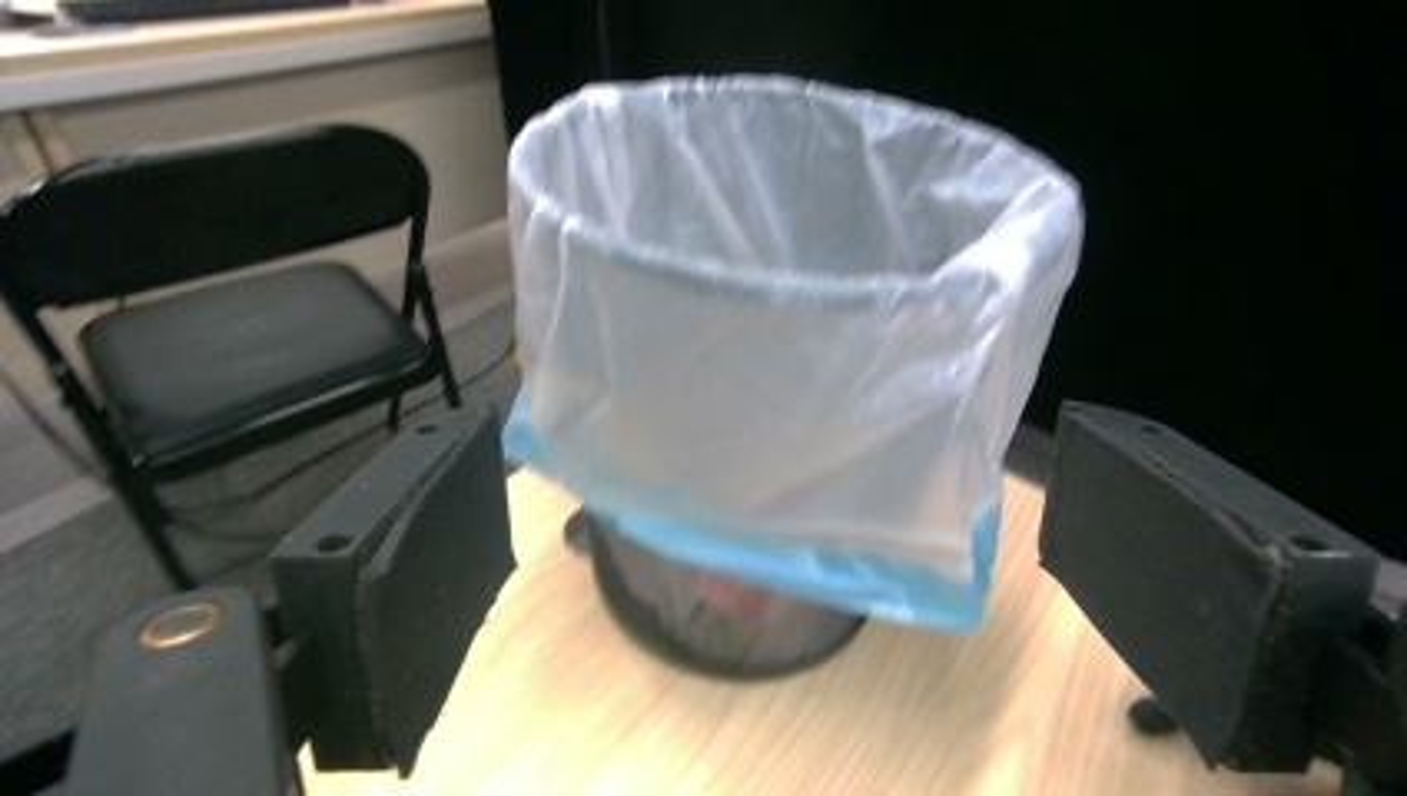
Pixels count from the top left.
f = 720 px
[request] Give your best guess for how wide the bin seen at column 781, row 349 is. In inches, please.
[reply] I'd estimate 8 inches.
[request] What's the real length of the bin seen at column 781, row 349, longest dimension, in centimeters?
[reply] 33 centimeters, roughly.
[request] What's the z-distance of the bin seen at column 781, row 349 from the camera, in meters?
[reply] About 0.24 meters.
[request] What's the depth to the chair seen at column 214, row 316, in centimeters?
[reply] Around 106 centimeters.
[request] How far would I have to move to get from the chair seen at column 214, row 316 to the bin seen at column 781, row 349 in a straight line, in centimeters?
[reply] 112 centimeters or so.
